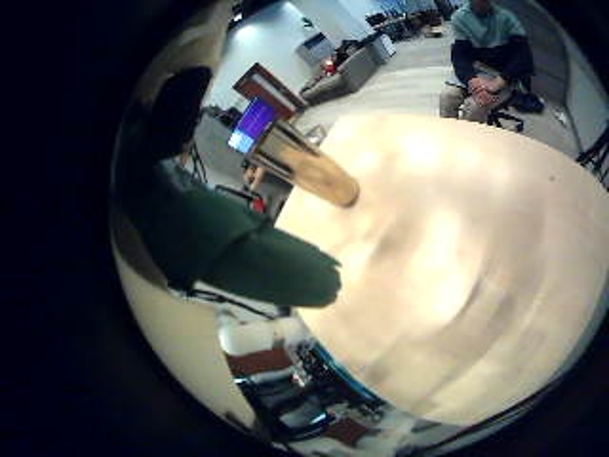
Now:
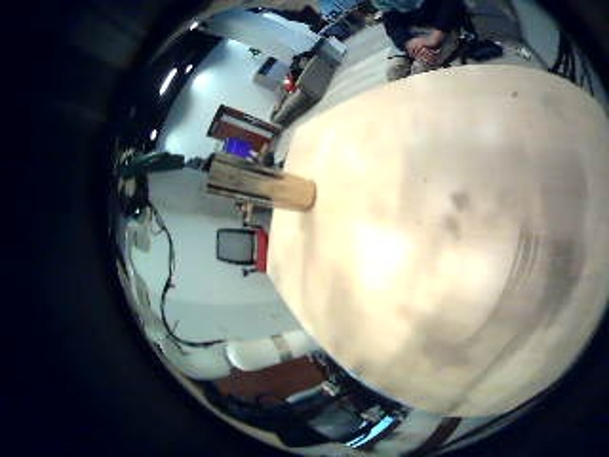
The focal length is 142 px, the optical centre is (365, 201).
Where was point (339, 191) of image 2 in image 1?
[387, 202]
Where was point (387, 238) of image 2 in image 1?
[428, 259]
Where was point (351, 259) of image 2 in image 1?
[386, 268]
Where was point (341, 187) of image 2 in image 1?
[390, 199]
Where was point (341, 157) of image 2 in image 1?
[395, 169]
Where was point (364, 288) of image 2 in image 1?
[393, 296]
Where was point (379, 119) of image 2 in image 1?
[442, 150]
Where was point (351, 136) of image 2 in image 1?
[409, 153]
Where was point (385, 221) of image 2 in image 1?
[430, 244]
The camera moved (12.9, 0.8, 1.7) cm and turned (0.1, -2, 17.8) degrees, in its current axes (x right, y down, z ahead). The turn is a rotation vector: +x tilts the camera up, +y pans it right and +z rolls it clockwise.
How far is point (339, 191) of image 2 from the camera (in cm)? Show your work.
In image 1: (387, 202)
Lens distortion: small
Corrected for the turn = (387, 202) rotated by (-0.1, 2, -17.8) degrees = (391, 195)
Shift in x = 391 - 339 = 52 px
Pixels from centre = 391 - 365 = 26 px
Depth = (focal length * move right - pixels from centre * move ahead) / shift = (142 * 12.9 - 26 * 1.7) / 52 = (1831.8 - 44.2) / 52 = 1787.6 / 52 = 34.4 cm
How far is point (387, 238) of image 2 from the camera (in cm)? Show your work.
In image 1: (428, 259)
Lens distortion: too large to triangulate
Depth by eye ~ 24.1 cm
